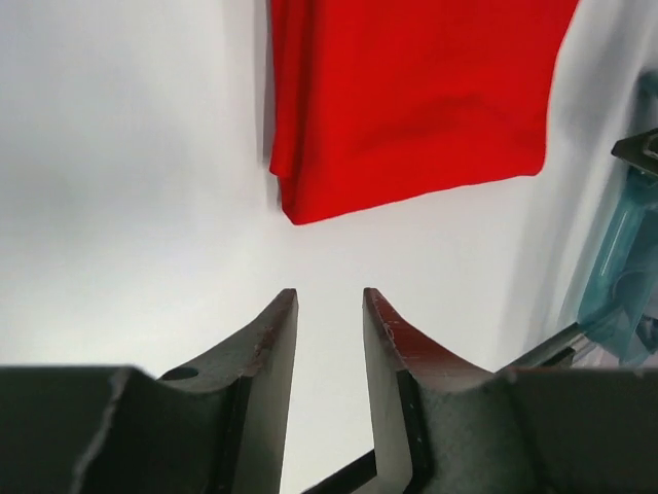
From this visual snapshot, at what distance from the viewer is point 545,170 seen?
0.392 metres

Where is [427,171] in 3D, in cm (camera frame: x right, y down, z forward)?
(6.3, -4.9, 26.2)

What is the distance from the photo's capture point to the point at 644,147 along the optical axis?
0.365 m

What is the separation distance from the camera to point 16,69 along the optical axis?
136 millimetres

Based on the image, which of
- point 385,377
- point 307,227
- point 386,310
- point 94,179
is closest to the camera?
point 385,377

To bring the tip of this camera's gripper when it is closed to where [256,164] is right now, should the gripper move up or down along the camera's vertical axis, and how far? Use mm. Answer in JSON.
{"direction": "up", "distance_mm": 59}

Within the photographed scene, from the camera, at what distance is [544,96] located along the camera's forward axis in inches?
12.74

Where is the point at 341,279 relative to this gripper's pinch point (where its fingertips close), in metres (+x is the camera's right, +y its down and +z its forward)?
(0.010, 0.004, 0.116)

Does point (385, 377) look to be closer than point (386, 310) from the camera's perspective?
Yes

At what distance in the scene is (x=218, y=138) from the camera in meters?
0.185

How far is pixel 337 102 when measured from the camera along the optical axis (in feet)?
0.659

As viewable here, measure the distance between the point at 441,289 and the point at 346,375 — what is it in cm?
11.2

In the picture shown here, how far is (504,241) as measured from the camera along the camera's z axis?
15.27 inches

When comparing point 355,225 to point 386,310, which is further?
point 355,225

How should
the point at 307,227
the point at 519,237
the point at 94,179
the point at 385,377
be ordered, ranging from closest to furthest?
the point at 385,377 < the point at 94,179 < the point at 307,227 < the point at 519,237

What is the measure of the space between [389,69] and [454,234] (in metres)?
0.160

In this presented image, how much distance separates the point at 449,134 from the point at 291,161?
117mm

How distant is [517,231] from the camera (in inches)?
15.64

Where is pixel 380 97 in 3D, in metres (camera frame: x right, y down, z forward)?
(0.027, -0.080, 0.217)

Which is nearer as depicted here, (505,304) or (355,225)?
(355,225)

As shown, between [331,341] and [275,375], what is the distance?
0.196m

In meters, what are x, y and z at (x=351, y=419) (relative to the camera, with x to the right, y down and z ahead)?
(0.017, 0.141, 0.326)

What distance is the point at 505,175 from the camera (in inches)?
12.55

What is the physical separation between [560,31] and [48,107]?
34.4 cm

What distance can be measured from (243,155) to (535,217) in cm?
33.4

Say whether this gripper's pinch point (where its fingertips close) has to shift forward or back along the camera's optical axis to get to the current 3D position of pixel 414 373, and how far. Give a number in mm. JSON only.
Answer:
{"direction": "back", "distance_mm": 77}

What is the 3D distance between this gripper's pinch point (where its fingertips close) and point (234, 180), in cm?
8.2
